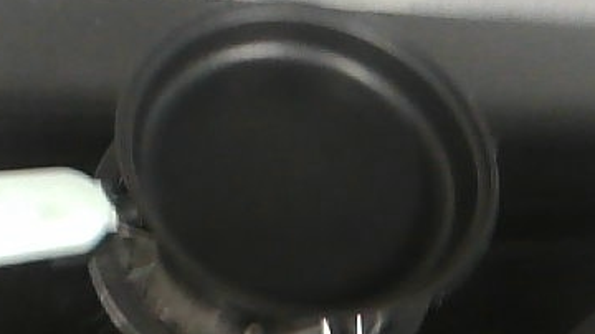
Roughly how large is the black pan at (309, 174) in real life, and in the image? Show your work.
Actual size ≈ 16.2 cm
Edges: (124, 178), (487, 137)
Size in pixels = √((487 - 124)² + (178 - 137)²) = 365 px
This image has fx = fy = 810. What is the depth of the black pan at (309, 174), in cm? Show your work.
Distance = focal length · actual size / size in pixels = 810 · 16.2 / 365 = 36.0 cm
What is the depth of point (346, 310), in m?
0.329
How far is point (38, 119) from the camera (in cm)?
42.3
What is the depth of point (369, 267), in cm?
34.9
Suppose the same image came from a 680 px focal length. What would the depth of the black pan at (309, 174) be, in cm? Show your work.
Distance = focal length · actual size / size in pixels = 680 · 16.2 / 365 = 30.2 cm
